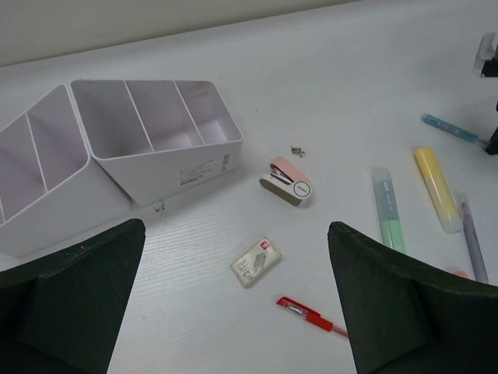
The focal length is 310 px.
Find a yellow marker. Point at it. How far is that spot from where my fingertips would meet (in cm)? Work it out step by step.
Where the fingertips would meet: pixel (234, 226), depth: about 14.9 cm
Yellow marker: pixel (426, 159), depth: about 40.8 cm
Forward = object depth - fingertip depth = 40.8 - 14.9 = 25.9 cm
Right of the fingertips: about 24.9 cm
Down from the fingertips: about -6.0 cm
Total distance = sqrt(forward^2 + right^2 + down^2) = sqrt(25.9^2 + 24.9^2 + (-6.0)^2) = 36.4 cm
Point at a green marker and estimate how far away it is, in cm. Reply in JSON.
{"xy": [391, 231], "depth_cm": 36.9}
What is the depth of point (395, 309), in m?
0.083
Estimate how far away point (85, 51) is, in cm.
47.1
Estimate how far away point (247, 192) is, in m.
0.395
